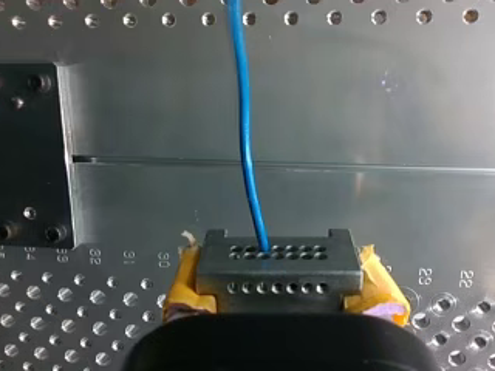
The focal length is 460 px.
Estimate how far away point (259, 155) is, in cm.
23.7
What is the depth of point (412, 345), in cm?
8.1
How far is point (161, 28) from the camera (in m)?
0.229
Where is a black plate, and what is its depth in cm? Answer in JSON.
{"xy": [20, 155], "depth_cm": 25.1}
